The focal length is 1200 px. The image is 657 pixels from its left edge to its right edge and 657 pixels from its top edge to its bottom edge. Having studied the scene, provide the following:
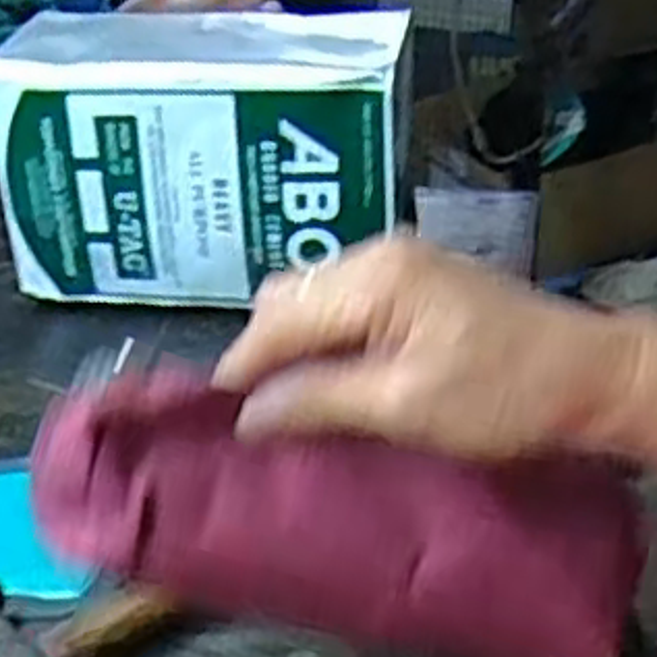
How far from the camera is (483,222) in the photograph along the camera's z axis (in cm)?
79.1

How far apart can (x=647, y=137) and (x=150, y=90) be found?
1377 mm

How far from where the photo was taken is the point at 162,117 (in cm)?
64.0

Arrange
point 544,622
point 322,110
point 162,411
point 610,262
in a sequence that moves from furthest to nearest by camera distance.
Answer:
point 610,262, point 322,110, point 544,622, point 162,411

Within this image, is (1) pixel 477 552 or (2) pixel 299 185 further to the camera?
(2) pixel 299 185

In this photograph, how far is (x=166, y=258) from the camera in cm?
68.5

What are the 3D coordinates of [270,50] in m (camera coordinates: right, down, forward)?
(-0.031, -0.148, 0.635)

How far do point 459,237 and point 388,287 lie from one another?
42.5cm

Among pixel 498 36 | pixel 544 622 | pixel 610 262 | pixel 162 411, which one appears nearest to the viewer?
pixel 162 411

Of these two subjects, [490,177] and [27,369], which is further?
[490,177]

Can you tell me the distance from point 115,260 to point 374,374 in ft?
1.13

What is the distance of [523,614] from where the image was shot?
17.11 inches

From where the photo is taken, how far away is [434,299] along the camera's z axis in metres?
0.37

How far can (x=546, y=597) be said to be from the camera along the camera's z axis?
1.424ft

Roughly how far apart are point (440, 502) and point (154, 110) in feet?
1.04

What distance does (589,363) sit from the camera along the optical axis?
0.37 metres

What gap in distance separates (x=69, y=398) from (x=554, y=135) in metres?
1.52

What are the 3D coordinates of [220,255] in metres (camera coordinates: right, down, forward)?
(-0.061, -0.041, 0.677)

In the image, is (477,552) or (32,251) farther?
(32,251)

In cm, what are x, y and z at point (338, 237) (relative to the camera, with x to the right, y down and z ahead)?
(0.5, -5.0, 66.0)

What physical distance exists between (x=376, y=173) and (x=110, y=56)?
162mm

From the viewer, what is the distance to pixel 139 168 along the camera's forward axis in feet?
2.15

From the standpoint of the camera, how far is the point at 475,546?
419 millimetres
